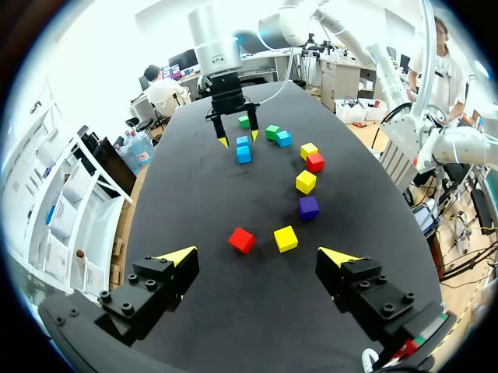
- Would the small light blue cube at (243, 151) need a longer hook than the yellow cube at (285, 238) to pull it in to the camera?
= yes
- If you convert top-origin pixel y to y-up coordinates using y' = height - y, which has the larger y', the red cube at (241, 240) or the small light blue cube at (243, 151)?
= the small light blue cube
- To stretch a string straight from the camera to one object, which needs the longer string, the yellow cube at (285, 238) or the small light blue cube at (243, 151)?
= the small light blue cube
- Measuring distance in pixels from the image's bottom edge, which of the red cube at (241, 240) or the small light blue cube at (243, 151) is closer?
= the red cube
